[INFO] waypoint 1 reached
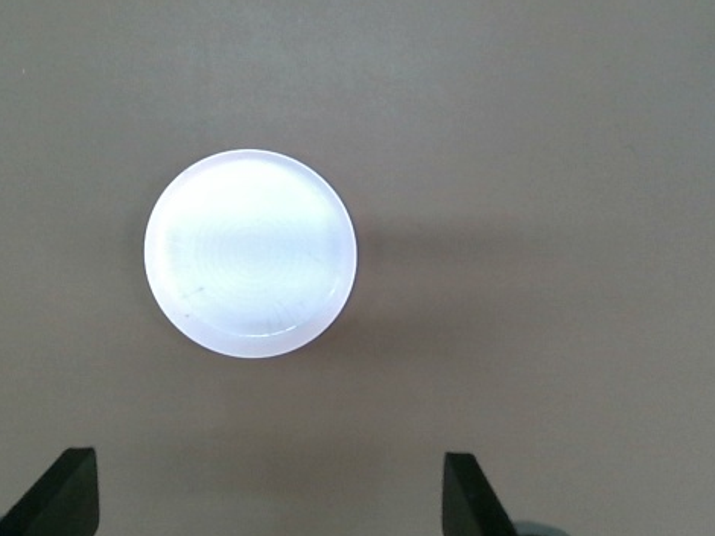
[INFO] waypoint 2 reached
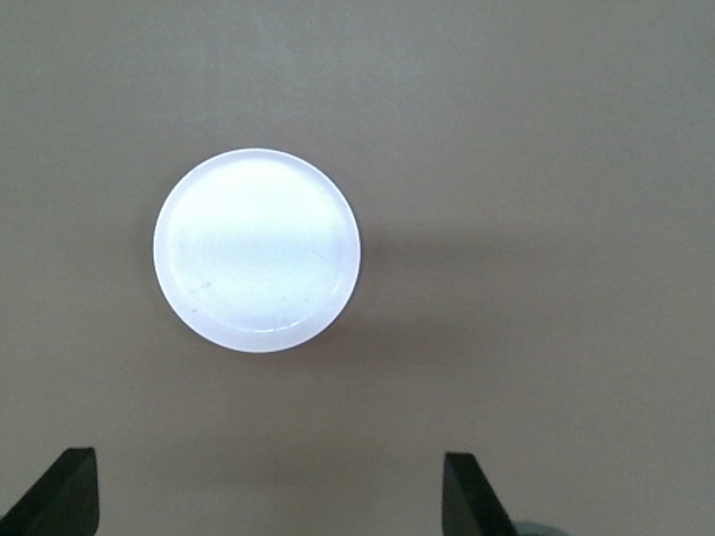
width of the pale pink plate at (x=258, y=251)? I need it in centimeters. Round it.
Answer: 18 cm
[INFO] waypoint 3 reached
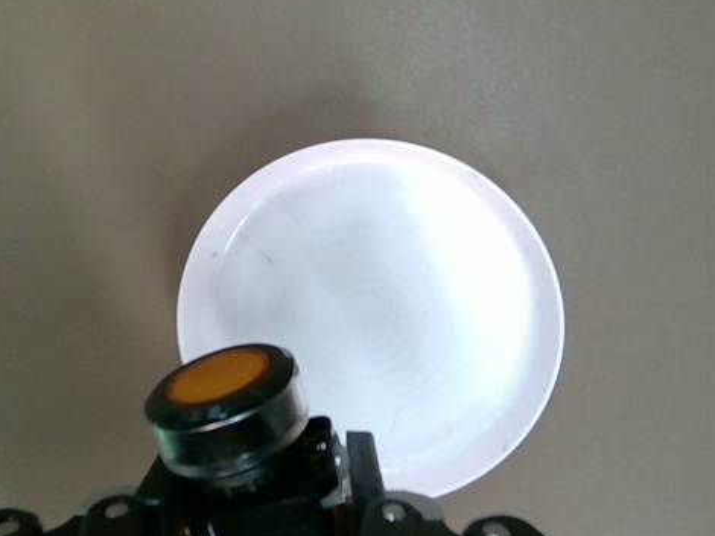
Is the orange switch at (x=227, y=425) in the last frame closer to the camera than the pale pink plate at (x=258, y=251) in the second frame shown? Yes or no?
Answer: yes
